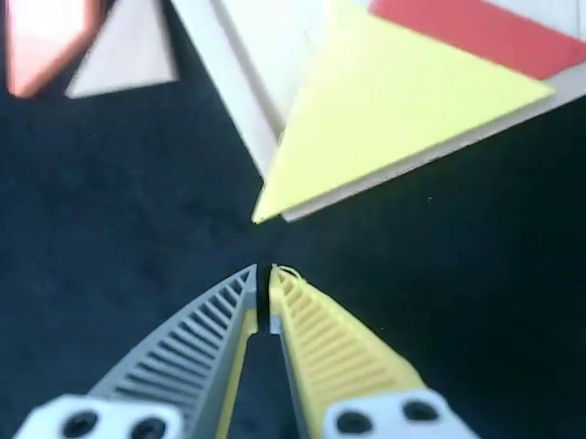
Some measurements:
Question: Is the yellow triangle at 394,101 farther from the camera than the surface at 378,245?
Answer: No

